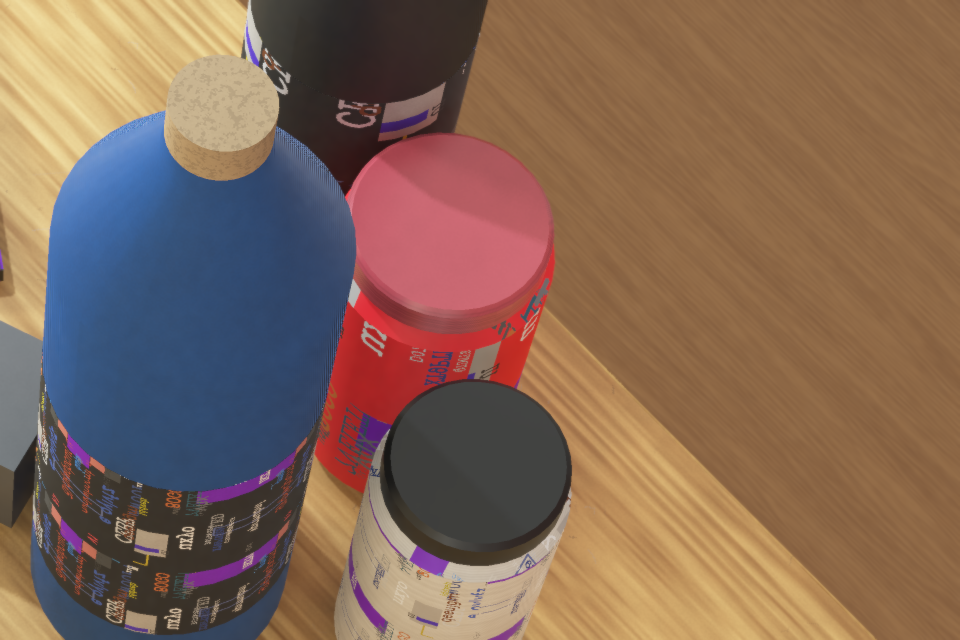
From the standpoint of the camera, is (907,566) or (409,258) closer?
(409,258)

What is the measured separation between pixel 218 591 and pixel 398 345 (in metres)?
0.098

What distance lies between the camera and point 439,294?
1.142 meters

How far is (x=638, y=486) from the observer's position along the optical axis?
4.201ft

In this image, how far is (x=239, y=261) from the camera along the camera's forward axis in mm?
998

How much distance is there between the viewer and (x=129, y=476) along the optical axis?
108.4 centimetres

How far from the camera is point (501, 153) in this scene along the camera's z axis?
1168mm

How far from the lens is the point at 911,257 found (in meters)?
2.412

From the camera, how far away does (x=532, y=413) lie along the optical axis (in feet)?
3.718

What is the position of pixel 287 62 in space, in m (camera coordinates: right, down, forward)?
(-0.062, -0.082, 1.159)

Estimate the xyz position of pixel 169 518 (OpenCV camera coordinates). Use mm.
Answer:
(-95, 61, 1105)

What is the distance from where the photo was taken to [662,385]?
2343 mm

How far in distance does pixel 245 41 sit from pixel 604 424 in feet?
0.663

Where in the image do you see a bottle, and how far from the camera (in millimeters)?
[185,365], 1016 millimeters

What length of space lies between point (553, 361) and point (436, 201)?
156mm

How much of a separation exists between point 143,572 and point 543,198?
17.5cm

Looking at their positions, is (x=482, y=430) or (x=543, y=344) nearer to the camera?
(x=482, y=430)

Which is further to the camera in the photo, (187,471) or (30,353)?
(30,353)
